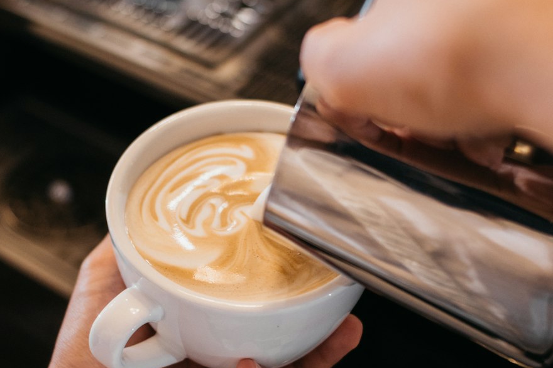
Determine whether pixel 517,233 is positioned at a distance of less than 7 in from the camera. Return JSON.
=> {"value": false}
Which has the larger distance to the camera, the rim of cup at pixel 169,144 or the white ceramic cup at pixel 195,309? Return JSON.
=> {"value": "rim of cup"}
how far away is pixel 290,53 from the camera in this shot
Give it in inches. Return JSON.
=> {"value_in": 26.7}
Guess how far pixel 433,347 is from the lens. Give it in inches. Return JSON.
=> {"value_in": 25.0}
Is the camera more than 24 in away from pixel 494,289? Return JSON.
=> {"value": false}
